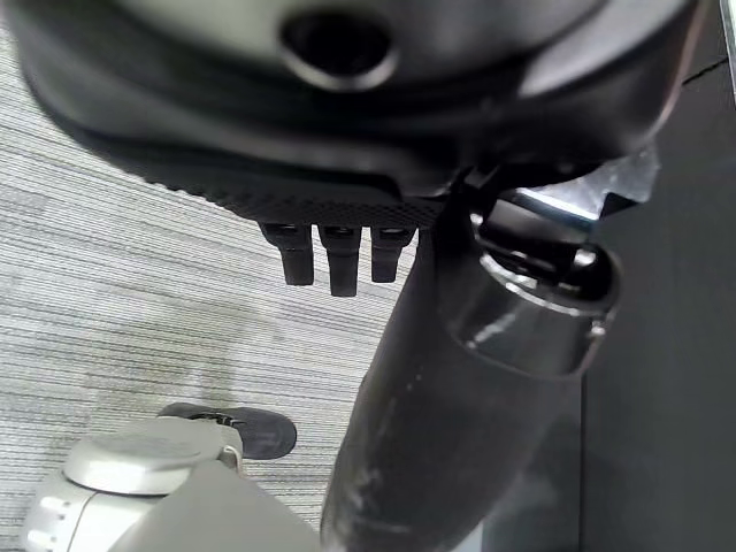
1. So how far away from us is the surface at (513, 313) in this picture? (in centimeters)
6.7 centimeters
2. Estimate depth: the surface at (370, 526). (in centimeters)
10.8 centimeters
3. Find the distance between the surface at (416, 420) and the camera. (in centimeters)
8.6 centimeters
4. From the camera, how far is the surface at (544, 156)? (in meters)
0.062 meters
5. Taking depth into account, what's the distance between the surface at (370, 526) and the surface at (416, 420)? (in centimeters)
4.8 centimeters
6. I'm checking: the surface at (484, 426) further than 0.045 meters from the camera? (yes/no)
Yes
